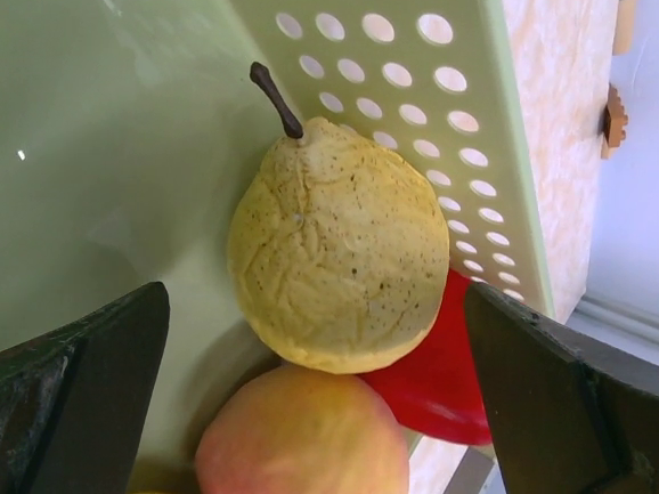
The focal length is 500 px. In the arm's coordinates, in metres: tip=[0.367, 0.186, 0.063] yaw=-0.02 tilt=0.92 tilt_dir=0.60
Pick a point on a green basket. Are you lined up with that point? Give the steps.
Green basket: pixel (391, 72)
Where the gripper would land, going straight down: (315, 291)
Error right in the image ≈ 0.023 m
Error up in the image ≈ 0.062 m
Image right, in the arm's axes = (cos(yaw), sin(yaw)) = (cos(-0.02), sin(-0.02)) = (1.000, -0.020)
Image up, in the arm's axes = (-sin(yaw), cos(yaw)) = (0.020, 1.000)
Move = error right * image right + error up * image up = 0.023 * (1.000, -0.020) + 0.062 * (0.020, 1.000) = (0.024, 0.062) m
New position = tip + move = (0.367, 0.186) + (0.024, 0.062) = (0.391, 0.248) m
Distance to move = sqrt(0.024^2 + 0.062^2) = 0.066 m
Lined up (within 0.02 m)? 0.066 >= 0.02, so no
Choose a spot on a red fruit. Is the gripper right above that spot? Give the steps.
Red fruit: pixel (439, 374)
Where the gripper would land, going straight down: (315, 291)
Error right in the image ≈ 0.045 m
Error up in the image ≈ -0.046 m
Image right, in the arm's axes = (cos(yaw), sin(yaw)) = (cos(-0.02), sin(-0.02)) = (1.000, -0.020)
Image up, in the arm's axes = (-sin(yaw), cos(yaw)) = (0.020, 1.000)
Move = error right * image right + error up * image up = 0.045 * (1.000, -0.020) + (-0.046) * (0.020, 1.000) = (0.044, -0.047) m
New position = tip + move = (0.367, 0.186) + (0.044, -0.047) = (0.411, 0.139) m
Distance to move = sqrt(0.044^2 + (-0.047)^2) = 0.064 m
Lined up (within 0.02 m)? 0.064 >= 0.02, so no
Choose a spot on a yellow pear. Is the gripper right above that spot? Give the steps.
Yellow pear: pixel (336, 254)
Where the gripper would land, going straight down: (315, 291)
Error right in the image ≈ -0.003 m
Error up in the image ≈ 0.017 m
Image right, in the arm's axes = (cos(yaw), sin(yaw)) = (cos(-0.02), sin(-0.02)) = (1.000, -0.020)
Image up, in the arm's axes = (-sin(yaw), cos(yaw)) = (0.020, 1.000)
Move = error right * image right + error up * image up = -0.003 * (1.000, -0.020) + 0.017 * (0.020, 1.000) = (-0.003, 0.017) m
New position = tip + move = (0.367, 0.186) + (-0.003, 0.017) = (0.364, 0.203) m
Distance to move = sqrt((-0.003)^2 + 0.017^2) = 0.017 m
Lined up (within 0.02 m)? 0.017 < 0.02, so yes
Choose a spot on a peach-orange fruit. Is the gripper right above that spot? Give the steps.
Peach-orange fruit: pixel (301, 450)
Where the gripper would land, going straight down: (315, 291)
Error right in the image ≈ -0.011 m
Error up in the image ≈ -0.053 m
Image right, in the arm's axes = (cos(yaw), sin(yaw)) = (cos(-0.02), sin(-0.02)) = (1.000, -0.020)
Image up, in the arm's axes = (-sin(yaw), cos(yaw)) = (0.020, 1.000)
Move = error right * image right + error up * image up = -0.011 * (1.000, -0.020) + (-0.053) * (0.020, 1.000) = (-0.012, -0.053) m
New position = tip + move = (0.367, 0.186) + (-0.012, -0.053) = (0.355, 0.133) m
Distance to move = sqrt((-0.012)^2 + (-0.053)^2) = 0.054 m
Lined up (within 0.02 m)? 0.054 >= 0.02, so no
